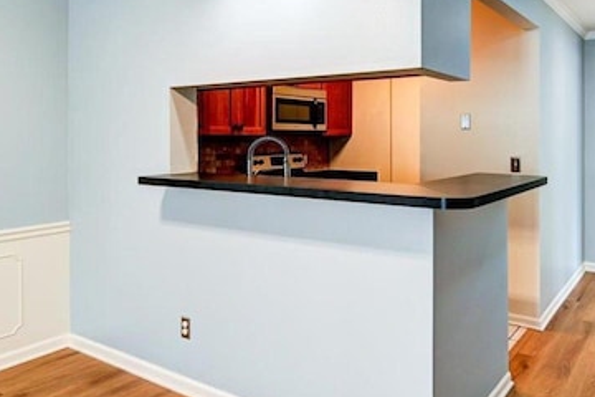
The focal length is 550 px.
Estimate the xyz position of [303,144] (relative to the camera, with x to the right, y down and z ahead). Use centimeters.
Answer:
(7, -47, 490)

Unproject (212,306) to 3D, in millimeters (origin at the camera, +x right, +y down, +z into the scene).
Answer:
(-397, 525, 2764)

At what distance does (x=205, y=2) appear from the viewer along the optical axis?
2.79 m

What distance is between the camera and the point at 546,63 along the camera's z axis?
11.8 ft

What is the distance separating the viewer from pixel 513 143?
11.7 ft

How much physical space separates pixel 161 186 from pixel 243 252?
0.61 meters

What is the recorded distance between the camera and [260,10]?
8.35 ft

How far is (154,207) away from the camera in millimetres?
3056

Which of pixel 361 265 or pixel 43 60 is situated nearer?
pixel 361 265

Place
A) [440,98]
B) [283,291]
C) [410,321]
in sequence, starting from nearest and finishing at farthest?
[410,321] < [283,291] < [440,98]

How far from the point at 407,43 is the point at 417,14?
11cm

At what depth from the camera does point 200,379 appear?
285cm

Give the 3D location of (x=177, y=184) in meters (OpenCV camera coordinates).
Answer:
(-0.54, -0.06, 2.67)

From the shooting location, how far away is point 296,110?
14.3 feet

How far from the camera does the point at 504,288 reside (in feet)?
8.57

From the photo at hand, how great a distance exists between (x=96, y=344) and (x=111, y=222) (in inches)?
29.7

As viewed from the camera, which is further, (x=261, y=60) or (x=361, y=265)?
(x=261, y=60)

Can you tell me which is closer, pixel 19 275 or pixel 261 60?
pixel 261 60

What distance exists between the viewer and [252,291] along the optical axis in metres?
2.57

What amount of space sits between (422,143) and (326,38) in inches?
78.6

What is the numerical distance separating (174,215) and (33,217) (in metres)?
1.07

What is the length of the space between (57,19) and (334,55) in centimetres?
208

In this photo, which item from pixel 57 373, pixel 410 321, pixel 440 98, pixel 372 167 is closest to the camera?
pixel 410 321
